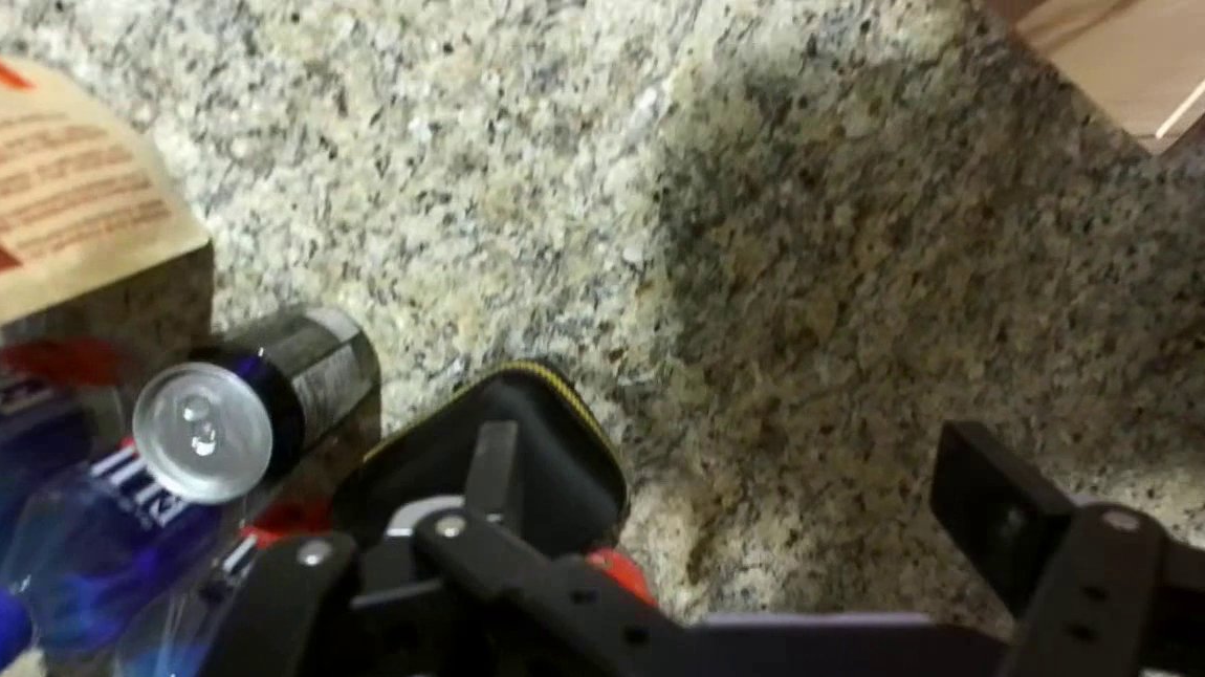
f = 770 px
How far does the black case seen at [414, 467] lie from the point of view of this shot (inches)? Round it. 16 inches
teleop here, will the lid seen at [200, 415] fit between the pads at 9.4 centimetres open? yes
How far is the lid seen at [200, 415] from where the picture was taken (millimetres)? 300 millimetres
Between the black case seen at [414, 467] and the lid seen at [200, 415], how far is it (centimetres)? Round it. 12 centimetres
